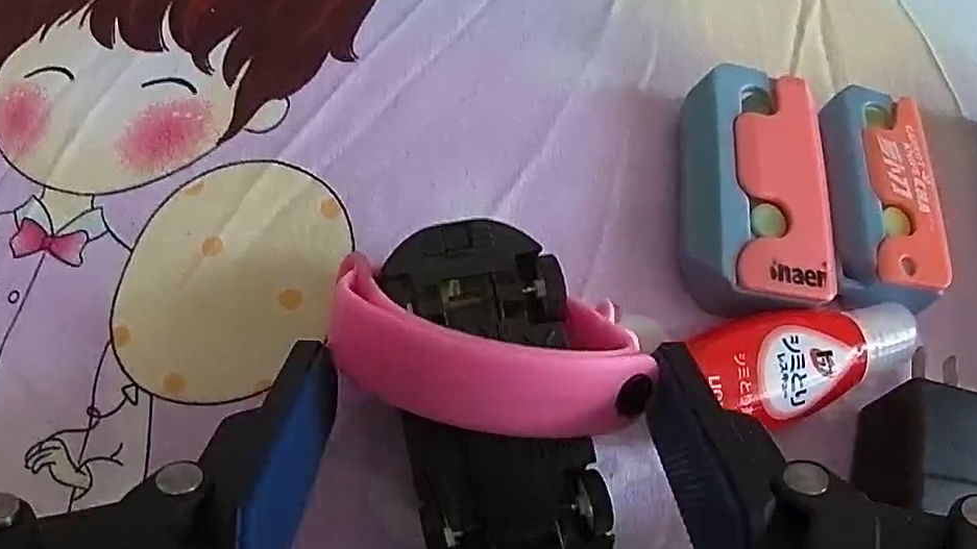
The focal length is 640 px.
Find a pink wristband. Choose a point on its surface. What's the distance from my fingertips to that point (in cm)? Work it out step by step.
Where the fingertips would meet: at (484, 359), depth ≈ 13.1 cm
Pink wristband: at (444, 375), depth ≈ 10.3 cm
Forward = object depth − fingertip depth = 10.3 − 13.1 = -2.8 cm
Right of the fingertips ≈ -0.6 cm
Down from the fingertips ≈ -0.5 cm
Total distance = √(forward² + right² + down²) = √((-2.8)² + (-0.6)² + (-0.5)²) = 2.9 cm
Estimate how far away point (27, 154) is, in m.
0.15
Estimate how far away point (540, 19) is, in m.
0.20
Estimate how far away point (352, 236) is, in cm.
15.3
